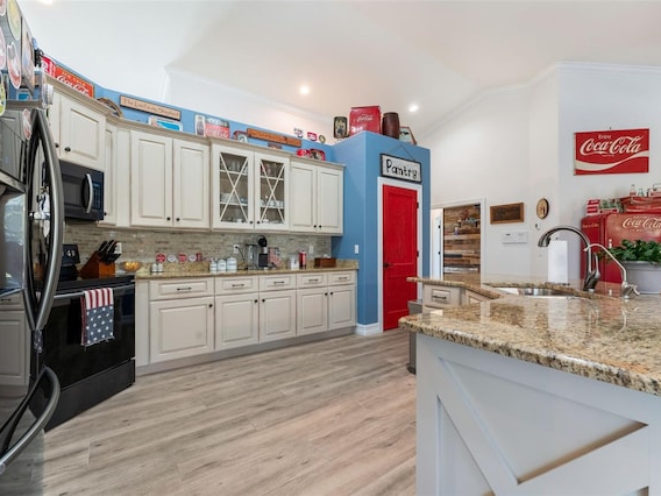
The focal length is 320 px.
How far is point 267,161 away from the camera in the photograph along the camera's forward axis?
3842mm

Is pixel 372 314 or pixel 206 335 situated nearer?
pixel 206 335

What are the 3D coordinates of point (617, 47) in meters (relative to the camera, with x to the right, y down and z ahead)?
(3.71, -2.60, 4.08)

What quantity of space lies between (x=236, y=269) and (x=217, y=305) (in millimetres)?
627

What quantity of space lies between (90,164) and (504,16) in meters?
4.56

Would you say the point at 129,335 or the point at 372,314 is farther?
the point at 372,314

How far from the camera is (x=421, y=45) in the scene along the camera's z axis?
14.1 ft

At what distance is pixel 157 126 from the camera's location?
10.3 ft

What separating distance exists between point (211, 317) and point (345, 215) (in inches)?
88.4

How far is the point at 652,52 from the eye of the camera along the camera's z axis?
4125 mm

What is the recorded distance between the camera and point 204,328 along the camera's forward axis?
122 inches

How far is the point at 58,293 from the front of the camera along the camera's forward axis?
6.80ft

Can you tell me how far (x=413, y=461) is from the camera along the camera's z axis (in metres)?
1.69

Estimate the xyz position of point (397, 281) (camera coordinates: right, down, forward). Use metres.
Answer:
(0.97, 0.48, 4.58)

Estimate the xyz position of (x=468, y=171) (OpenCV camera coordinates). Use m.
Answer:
(2.59, -1.44, 5.95)

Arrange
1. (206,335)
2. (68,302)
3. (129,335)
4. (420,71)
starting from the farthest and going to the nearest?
(420,71) → (206,335) → (129,335) → (68,302)

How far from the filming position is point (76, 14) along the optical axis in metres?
3.32

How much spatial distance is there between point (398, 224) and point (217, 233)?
8.13 feet

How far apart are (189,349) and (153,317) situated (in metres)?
0.46

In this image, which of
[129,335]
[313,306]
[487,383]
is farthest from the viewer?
[313,306]

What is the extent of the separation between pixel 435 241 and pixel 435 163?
166 cm

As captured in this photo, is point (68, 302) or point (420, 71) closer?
point (68, 302)

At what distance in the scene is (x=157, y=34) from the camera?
368 cm
